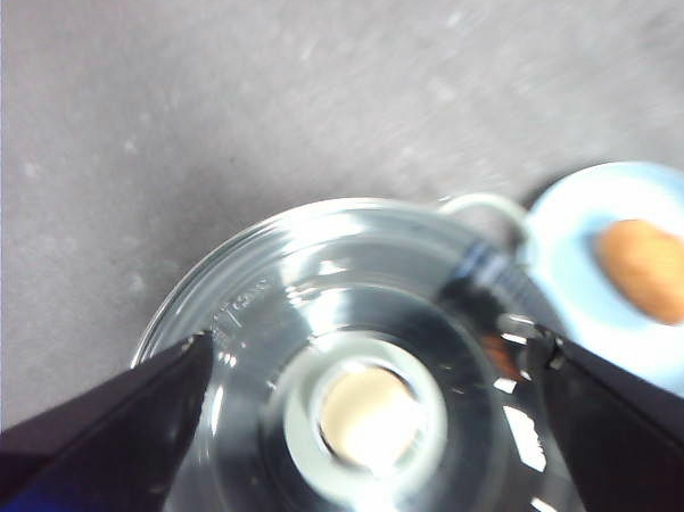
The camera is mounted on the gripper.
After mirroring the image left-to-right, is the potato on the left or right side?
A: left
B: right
A
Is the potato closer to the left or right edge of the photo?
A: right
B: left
A
